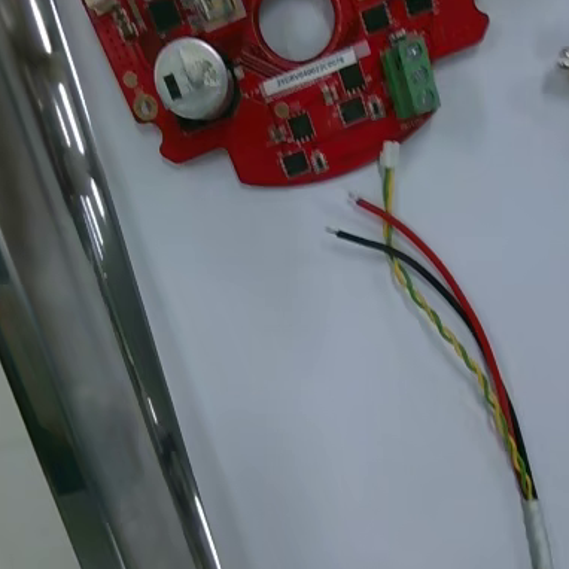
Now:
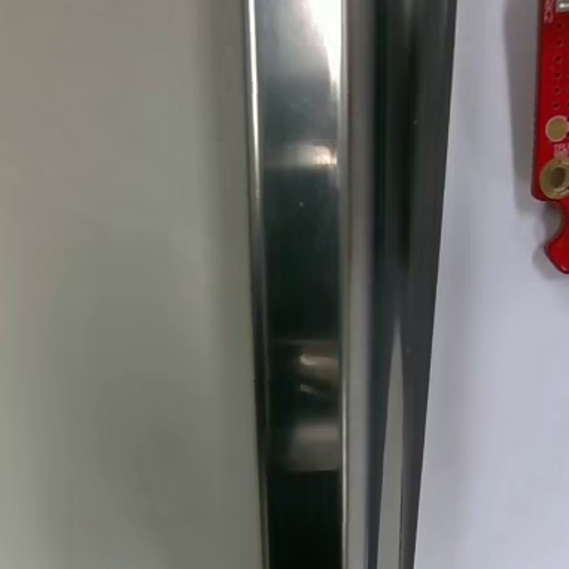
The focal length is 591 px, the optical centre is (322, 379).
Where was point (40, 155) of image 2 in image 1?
out of view
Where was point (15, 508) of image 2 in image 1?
out of view
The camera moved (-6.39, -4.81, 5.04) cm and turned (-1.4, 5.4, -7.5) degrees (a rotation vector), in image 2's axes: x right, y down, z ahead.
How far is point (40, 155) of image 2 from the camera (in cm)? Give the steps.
Same point in image 1: out of view, so can't triangulate
Depth ≈ 8.8 cm
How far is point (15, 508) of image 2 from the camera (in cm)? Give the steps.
Same point in image 1: out of view, so can't triangulate
Depth ≈ 10.4 cm
